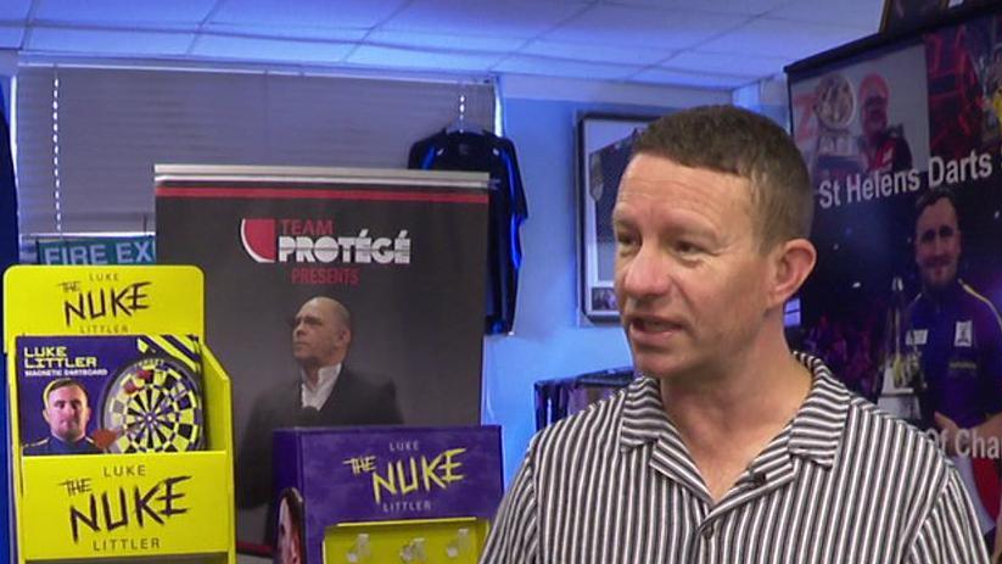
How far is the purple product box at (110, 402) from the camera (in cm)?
288.7
